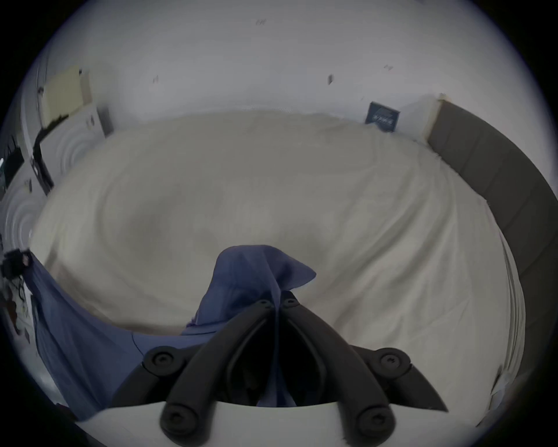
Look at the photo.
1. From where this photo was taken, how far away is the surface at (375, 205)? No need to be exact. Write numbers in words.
Twenty-three centimetres
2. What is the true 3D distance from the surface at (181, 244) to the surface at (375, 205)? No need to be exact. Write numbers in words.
Twenty-eight centimetres
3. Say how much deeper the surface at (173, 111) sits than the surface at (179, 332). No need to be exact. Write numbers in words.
Sixty-one centimetres
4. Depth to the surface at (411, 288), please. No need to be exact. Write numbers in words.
Fifteen centimetres
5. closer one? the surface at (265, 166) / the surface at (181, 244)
The surface at (181, 244)
